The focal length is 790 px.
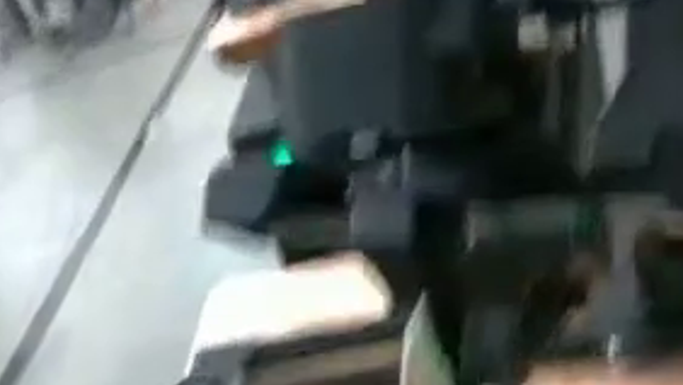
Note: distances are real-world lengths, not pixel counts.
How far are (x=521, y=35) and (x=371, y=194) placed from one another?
6.2 cm

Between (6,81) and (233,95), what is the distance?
2272 millimetres

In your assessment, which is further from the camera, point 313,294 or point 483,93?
point 313,294

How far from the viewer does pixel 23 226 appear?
321.4cm

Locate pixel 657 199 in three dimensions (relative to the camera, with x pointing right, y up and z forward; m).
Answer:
(0.080, -0.002, 0.205)

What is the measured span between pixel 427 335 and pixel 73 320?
2.424 metres

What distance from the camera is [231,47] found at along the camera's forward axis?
1.497 m

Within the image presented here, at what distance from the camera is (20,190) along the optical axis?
3.563 metres

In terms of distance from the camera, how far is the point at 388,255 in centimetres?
22.7

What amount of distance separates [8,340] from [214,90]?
1.729 metres

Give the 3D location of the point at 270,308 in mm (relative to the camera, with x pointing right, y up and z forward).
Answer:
(-65, -106, 702)

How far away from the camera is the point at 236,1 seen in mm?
1624

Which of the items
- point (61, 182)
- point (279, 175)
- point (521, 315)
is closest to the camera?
point (521, 315)

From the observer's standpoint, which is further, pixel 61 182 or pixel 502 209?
pixel 61 182

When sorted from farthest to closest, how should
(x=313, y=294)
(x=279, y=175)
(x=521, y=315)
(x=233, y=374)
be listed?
(x=313, y=294), (x=233, y=374), (x=279, y=175), (x=521, y=315)

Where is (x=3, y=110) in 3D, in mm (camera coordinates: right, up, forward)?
(-2049, 496, 4720)

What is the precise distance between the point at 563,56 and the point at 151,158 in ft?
10.722

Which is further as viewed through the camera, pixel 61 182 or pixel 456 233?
pixel 61 182

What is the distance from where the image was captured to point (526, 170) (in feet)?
0.716

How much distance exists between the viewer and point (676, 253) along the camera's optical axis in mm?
510

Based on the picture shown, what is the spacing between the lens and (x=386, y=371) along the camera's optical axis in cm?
57.6

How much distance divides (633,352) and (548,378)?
58 millimetres

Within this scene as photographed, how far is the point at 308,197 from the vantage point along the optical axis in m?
0.263
